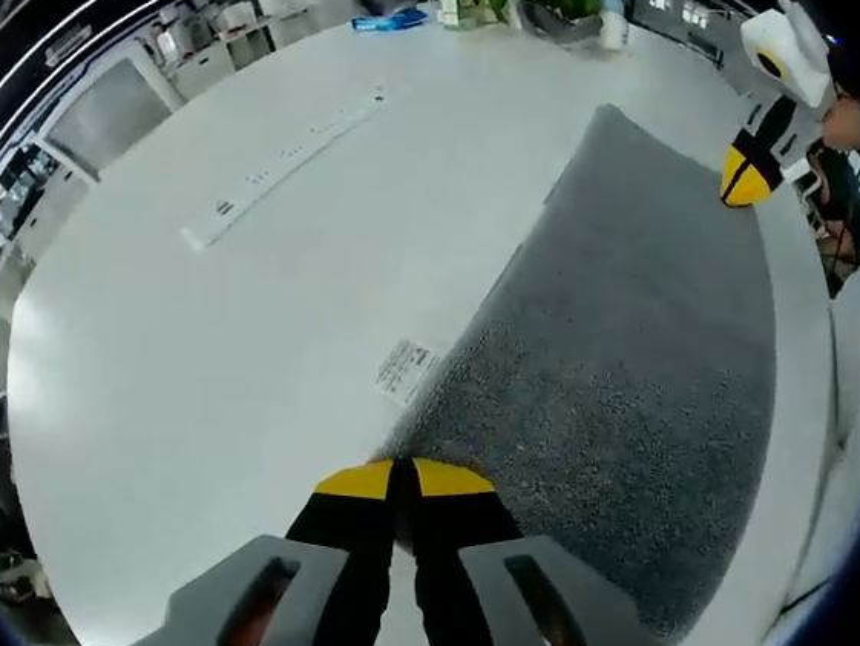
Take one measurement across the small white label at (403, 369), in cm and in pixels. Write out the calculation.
Physical span ≈ 2.9 cm
Edges: (386, 395), (421, 345)
Span in pixels = √((421 − 386)² + (395 − 345)²) = 61 px
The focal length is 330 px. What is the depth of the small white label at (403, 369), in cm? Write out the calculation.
Depth = focal length × physical span ÷ span in pixels = 330 × 2.9 ÷ 61 = 15.7 cm
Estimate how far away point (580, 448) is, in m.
0.111
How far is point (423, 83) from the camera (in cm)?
31.4
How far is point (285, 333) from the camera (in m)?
0.169
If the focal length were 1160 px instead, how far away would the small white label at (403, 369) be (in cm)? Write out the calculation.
Depth = focal length × physical span ÷ span in pixels = 1160 × 2.9 ÷ 61 = 55.1 cm
